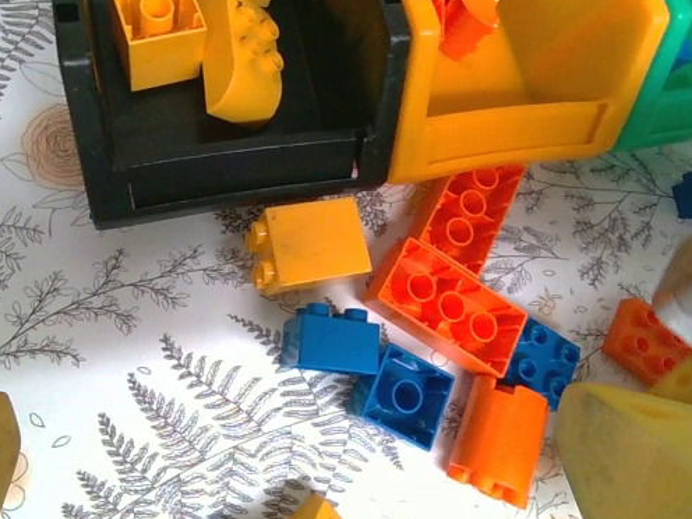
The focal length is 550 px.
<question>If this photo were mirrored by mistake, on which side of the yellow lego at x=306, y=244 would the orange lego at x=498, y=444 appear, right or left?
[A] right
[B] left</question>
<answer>B</answer>
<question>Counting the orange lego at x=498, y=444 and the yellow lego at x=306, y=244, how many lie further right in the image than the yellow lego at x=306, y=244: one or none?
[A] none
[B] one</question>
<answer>B</answer>
